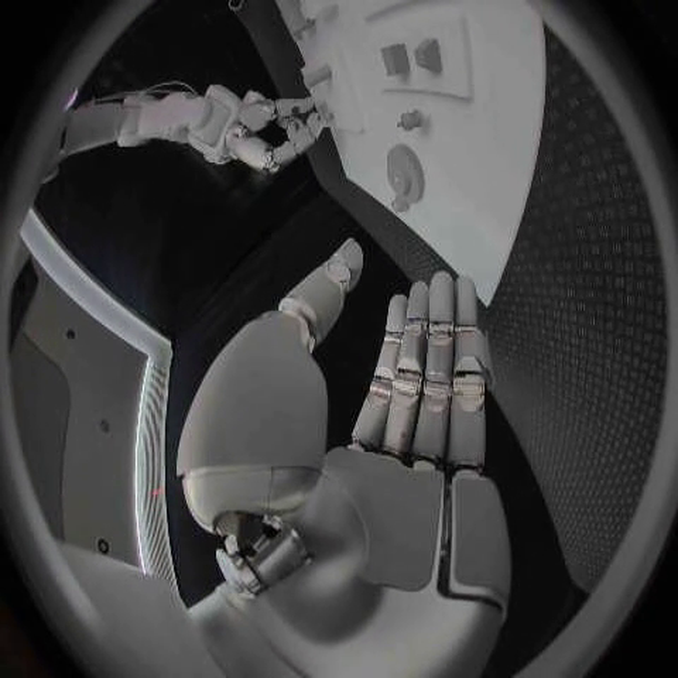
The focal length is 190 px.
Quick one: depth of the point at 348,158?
From the viewpoint of this photo, the point at 348,158 is 34.1 cm away.
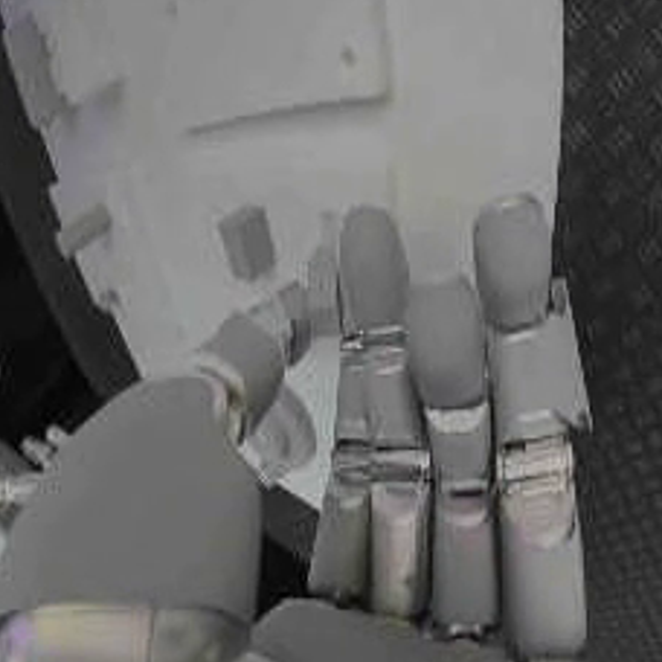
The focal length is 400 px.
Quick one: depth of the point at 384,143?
From the viewpoint of this photo, the point at 384,143 is 12.6 cm away.
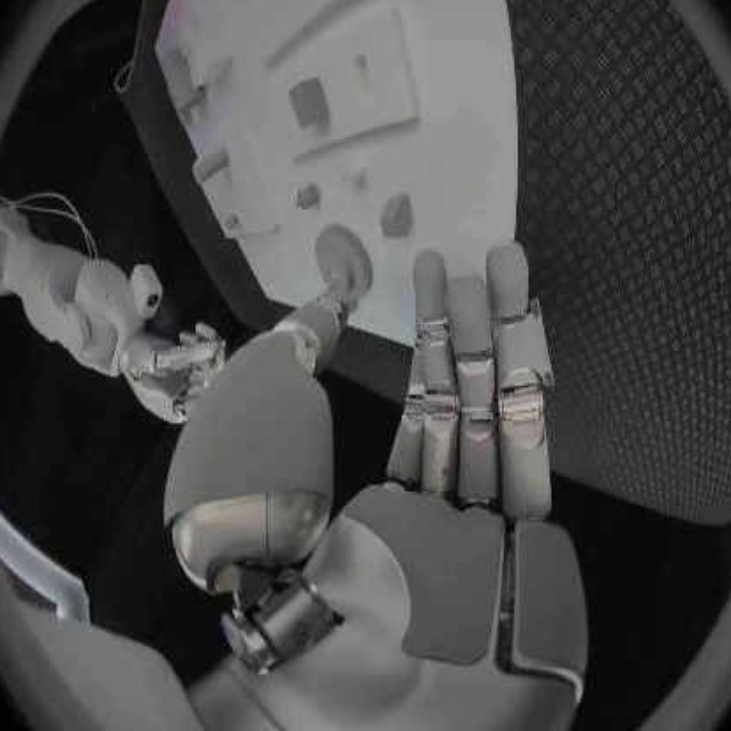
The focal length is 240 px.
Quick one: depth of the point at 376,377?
From the viewpoint of this photo, the point at 376,377 is 35.6 cm away.
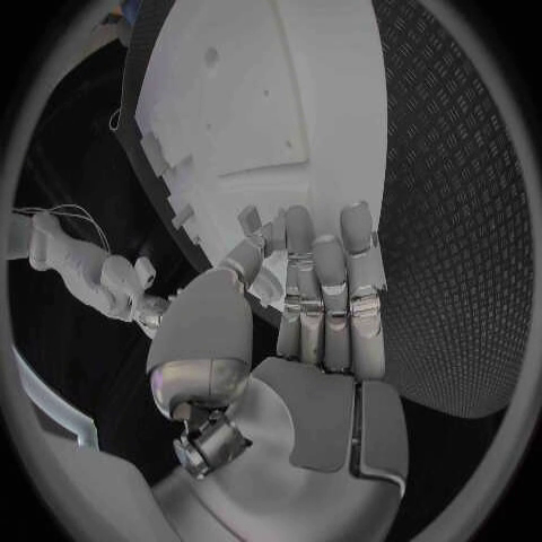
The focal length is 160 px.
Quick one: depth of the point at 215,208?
From the viewpoint of this photo, the point at 215,208 is 20.1 cm away.
